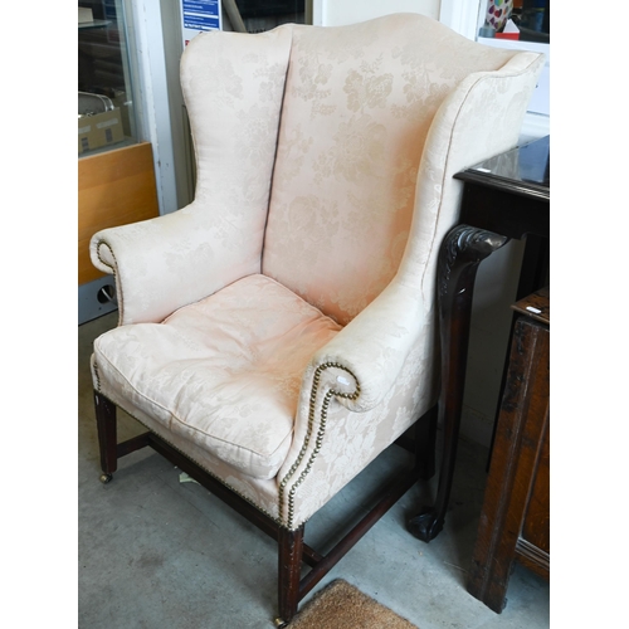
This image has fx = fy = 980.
[request] What distance separates the seat cushion near x=220, y=370 from the camera? Give it in meters.
[reply] 2.2
[request] camera to the wooden side table near x=461, y=253 distance pls
Give it in meters.
[reply] 2.0
[request] How long is the carved cabriole leg near x=454, y=354 from one end to the other? Give it in meters.
[reply] 0.7
[request] Distance between the seat cushion near x=220, y=370 and the dark wood cabinet near x=518, y=463 please
Give it in meters.
[reply] 0.7
